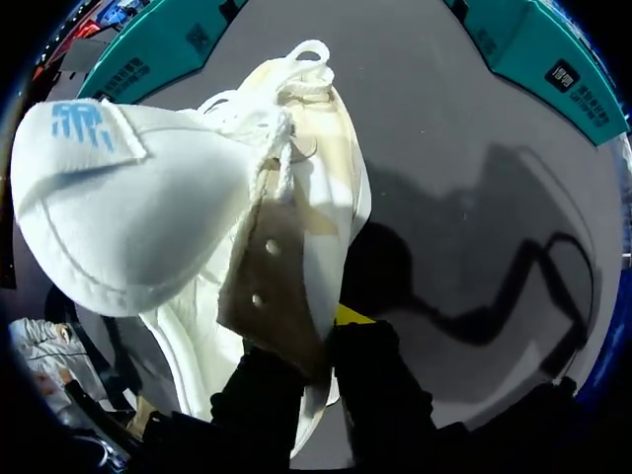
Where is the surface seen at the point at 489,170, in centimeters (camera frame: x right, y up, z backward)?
(15.6, 5.3, -14.2)

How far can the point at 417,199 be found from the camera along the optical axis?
15.3 cm

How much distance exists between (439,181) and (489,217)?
5.9cm

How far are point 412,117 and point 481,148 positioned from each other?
0.075 metres

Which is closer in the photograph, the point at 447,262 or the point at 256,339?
the point at 256,339

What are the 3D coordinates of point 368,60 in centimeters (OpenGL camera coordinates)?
(5.1, 17.7, -16.6)

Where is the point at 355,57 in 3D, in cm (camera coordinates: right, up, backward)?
(3.8, 18.2, -16.8)

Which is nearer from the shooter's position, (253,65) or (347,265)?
(347,265)

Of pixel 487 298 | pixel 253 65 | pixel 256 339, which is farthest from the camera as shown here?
pixel 253 65

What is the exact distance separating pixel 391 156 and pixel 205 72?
0.276 m

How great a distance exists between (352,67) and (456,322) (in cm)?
26.3

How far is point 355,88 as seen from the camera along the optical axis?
0.546ft

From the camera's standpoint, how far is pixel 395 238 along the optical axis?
0.506 ft

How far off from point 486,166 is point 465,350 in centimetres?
17.2

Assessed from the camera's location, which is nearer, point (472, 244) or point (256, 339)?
point (256, 339)

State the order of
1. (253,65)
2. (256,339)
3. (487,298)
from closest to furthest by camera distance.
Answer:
(256,339) < (487,298) < (253,65)

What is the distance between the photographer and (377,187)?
0.520ft

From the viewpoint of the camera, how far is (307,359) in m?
0.071

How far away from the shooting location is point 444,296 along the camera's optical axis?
5.67 inches

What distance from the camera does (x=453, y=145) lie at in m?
0.149

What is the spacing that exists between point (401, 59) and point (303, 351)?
10.42 inches

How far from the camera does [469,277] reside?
0.141m

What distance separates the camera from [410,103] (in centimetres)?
15.7
